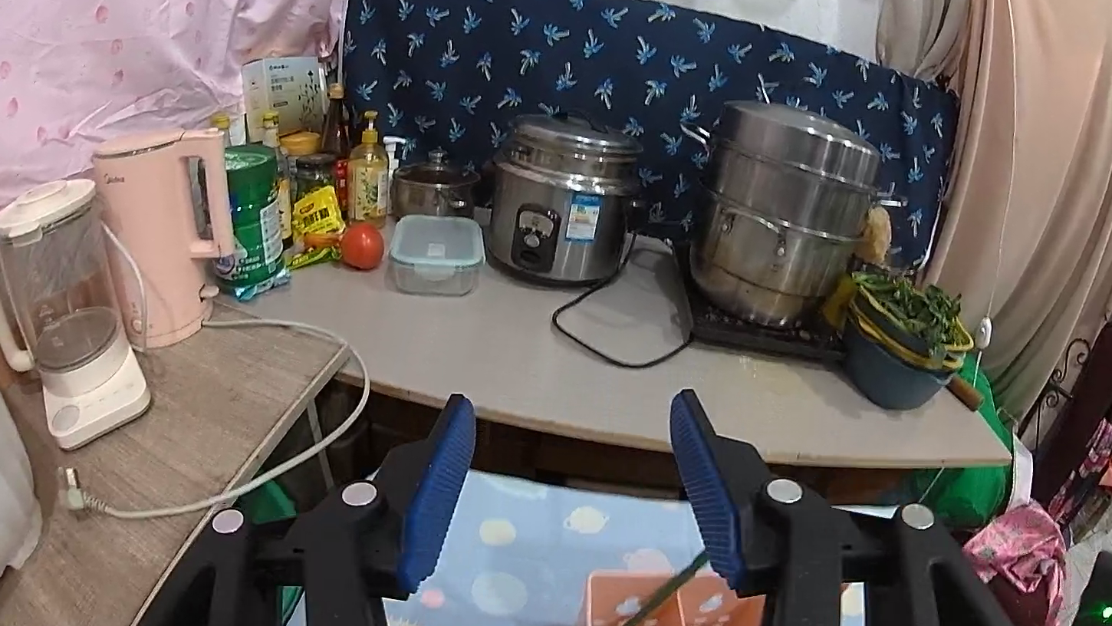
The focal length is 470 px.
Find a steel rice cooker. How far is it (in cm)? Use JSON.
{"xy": [561, 199], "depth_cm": 71.9}
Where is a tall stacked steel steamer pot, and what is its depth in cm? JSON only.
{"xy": [787, 209], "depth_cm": 61.1}
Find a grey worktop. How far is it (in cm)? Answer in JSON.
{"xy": [491, 347], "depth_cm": 61.7}
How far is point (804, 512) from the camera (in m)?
0.066
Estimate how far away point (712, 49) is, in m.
0.853
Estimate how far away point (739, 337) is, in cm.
68.9
